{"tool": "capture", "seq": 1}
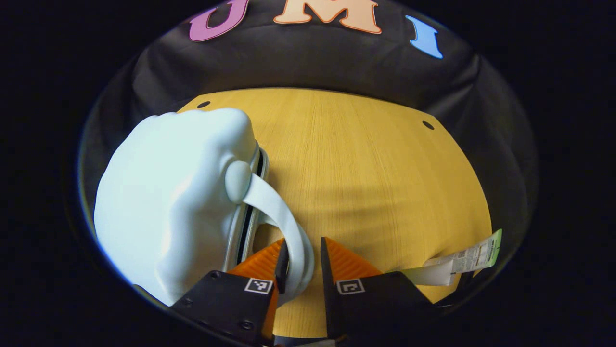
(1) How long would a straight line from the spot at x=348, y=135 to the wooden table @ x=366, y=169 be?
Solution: approx. 107 millimetres
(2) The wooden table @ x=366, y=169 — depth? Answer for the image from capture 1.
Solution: approx. 278 millimetres
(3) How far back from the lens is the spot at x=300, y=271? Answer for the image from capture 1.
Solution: approx. 108 millimetres
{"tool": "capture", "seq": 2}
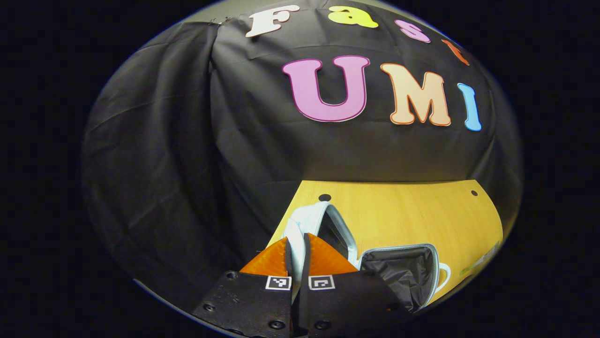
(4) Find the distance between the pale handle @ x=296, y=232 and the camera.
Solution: approx. 129 millimetres
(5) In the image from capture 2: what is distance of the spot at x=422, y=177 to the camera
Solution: approx. 548 millimetres
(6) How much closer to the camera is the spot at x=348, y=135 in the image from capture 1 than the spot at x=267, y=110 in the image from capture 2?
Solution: 239 millimetres
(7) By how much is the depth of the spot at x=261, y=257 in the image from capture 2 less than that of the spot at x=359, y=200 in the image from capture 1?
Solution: 143 millimetres
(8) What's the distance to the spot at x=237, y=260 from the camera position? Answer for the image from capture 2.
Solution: approx. 660 millimetres
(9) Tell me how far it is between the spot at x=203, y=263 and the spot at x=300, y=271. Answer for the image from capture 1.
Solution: approx. 80 millimetres
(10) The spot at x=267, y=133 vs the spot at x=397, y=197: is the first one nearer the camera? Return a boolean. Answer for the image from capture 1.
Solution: false
